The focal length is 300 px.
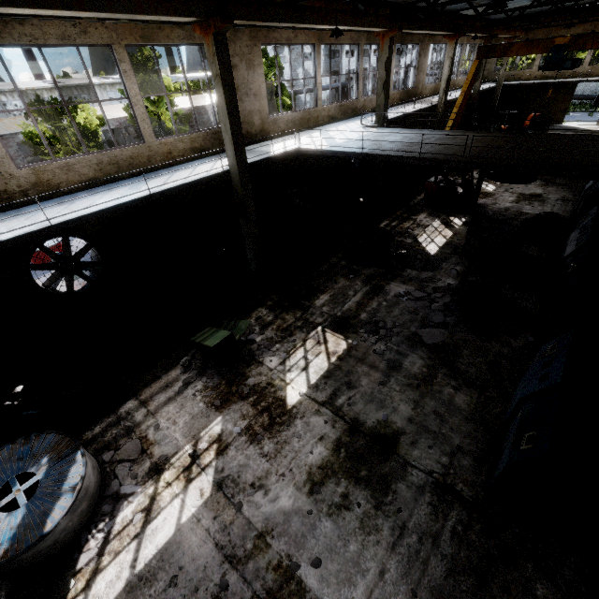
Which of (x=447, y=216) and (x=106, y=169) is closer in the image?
(x=106, y=169)

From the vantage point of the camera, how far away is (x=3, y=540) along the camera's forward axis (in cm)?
476

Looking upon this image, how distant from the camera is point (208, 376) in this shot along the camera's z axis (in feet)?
27.1

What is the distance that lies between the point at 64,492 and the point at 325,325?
708cm

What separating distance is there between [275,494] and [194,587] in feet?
5.91

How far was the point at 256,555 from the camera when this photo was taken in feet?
16.8

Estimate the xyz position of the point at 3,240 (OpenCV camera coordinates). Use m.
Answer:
(-6.55, -1.31, 6.62)

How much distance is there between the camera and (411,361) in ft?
26.8

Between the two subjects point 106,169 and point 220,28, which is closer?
point 220,28

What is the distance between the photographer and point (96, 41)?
8.52 m

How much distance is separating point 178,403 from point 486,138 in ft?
44.7

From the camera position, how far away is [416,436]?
6.53 metres

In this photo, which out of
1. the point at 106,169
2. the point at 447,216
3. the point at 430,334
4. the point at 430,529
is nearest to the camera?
the point at 430,529

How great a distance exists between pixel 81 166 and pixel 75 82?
47.5 metres

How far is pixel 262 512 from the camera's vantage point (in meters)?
5.61

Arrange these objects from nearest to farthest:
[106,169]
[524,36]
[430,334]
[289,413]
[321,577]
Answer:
[321,577] → [289,413] → [430,334] → [106,169] → [524,36]

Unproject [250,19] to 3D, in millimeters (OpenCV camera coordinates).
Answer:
(-1405, -8014, 8562)

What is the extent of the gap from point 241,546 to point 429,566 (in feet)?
10.3

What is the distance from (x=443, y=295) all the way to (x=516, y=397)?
4243mm

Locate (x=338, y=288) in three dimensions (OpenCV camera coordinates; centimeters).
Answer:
(145, -40, 1117)

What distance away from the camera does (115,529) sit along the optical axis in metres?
5.57

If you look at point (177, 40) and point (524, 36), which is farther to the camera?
point (524, 36)

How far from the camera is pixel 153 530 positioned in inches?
217
